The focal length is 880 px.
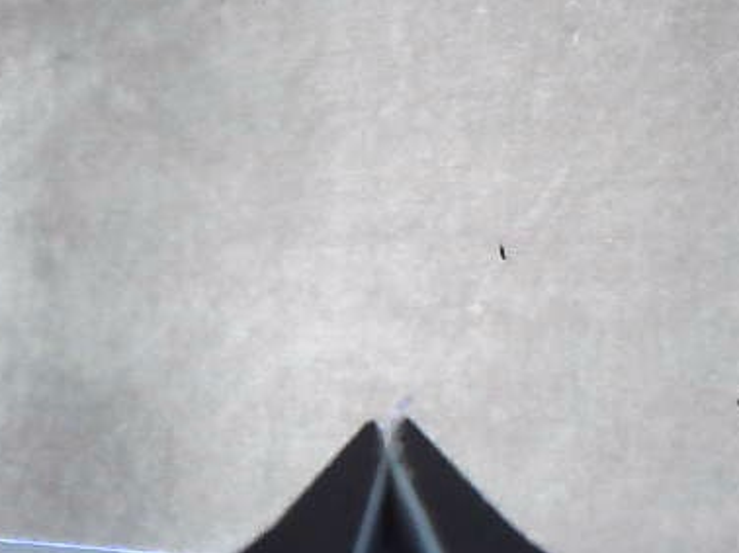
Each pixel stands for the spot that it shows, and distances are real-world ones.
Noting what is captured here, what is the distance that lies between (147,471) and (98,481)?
0.095ft

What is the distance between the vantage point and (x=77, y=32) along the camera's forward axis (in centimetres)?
44.8

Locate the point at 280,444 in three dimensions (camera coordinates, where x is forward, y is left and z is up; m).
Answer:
(0.388, 0.039, -0.074)

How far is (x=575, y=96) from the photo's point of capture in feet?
1.124

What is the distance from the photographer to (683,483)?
0.319 metres

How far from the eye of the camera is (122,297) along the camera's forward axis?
1.403 ft

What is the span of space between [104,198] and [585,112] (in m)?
0.235

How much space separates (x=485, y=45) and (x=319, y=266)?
0.383ft

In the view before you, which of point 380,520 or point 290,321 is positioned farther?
point 290,321

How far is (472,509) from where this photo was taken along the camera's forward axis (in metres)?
0.101

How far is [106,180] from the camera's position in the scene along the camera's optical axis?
17.16 inches

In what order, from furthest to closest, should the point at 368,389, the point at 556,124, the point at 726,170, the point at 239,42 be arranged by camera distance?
the point at 239,42 > the point at 368,389 > the point at 556,124 > the point at 726,170

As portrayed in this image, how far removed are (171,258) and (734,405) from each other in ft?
0.830

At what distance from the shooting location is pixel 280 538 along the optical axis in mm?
93

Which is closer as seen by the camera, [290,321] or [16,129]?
[290,321]

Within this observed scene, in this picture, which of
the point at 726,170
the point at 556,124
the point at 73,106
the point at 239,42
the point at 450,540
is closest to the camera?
the point at 450,540

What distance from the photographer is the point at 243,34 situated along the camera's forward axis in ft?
1.339

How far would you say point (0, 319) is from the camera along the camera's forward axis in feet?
1.504

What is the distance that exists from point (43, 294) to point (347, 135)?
180mm

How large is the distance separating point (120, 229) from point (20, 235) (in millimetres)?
63

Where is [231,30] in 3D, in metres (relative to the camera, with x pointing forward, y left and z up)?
(0.411, 0.064, 0.114)

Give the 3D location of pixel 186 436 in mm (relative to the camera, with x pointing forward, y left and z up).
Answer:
(408, 84, -74)

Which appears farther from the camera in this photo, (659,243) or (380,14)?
(380,14)
